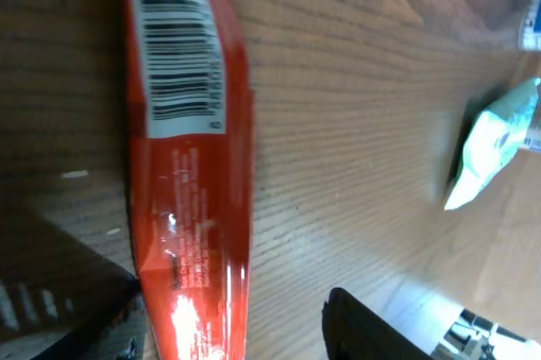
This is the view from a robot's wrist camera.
**Would the gripper still be short of the packet at (496,137) after advancing 0.08 metres in the direction it points? (Y/N)**
Y.

**In the photo, does the packet at (496,137) appear to the left of the hand? (Y/N)**
N.

